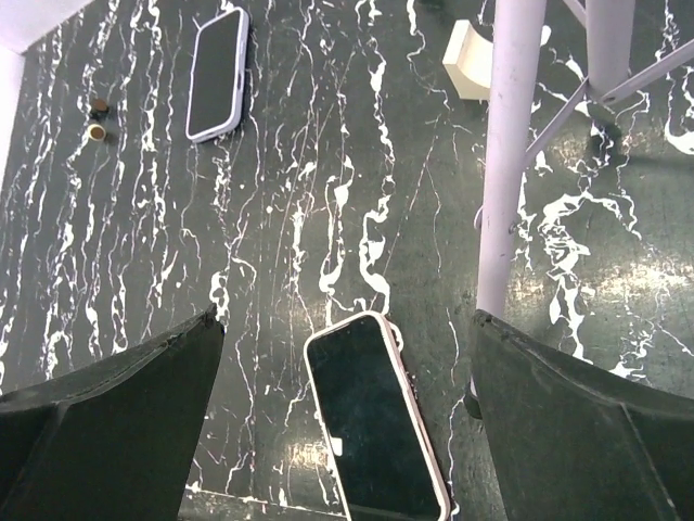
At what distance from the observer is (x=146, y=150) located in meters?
0.53

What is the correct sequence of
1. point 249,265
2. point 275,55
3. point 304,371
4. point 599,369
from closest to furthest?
point 599,369 → point 304,371 → point 249,265 → point 275,55

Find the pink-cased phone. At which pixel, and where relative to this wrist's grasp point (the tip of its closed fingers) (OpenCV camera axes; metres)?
(374, 429), offset (0.021, 0.097, 0.152)

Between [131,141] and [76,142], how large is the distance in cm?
14.5

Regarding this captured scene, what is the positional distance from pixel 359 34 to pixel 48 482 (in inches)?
16.46

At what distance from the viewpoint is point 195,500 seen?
38.7 centimetres

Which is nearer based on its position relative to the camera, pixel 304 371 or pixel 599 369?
pixel 599 369

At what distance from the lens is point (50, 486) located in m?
0.06

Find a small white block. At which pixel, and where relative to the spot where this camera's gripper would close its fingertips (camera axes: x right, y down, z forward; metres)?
[468,60], offset (0.086, -0.162, 0.145)

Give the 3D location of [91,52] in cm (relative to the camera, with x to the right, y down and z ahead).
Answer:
(-40.2, -33.3, 66.0)

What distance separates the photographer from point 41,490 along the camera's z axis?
6.2 cm

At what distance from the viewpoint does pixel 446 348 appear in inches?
11.78

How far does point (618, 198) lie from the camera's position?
0.865 feet

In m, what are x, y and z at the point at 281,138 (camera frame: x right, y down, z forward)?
(-0.065, -0.124, 0.418)

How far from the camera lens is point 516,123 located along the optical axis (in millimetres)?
135

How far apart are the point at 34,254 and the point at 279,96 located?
0.47 m

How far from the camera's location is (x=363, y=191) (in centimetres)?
35.9

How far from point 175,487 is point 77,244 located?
1.854ft

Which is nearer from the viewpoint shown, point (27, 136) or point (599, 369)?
point (599, 369)
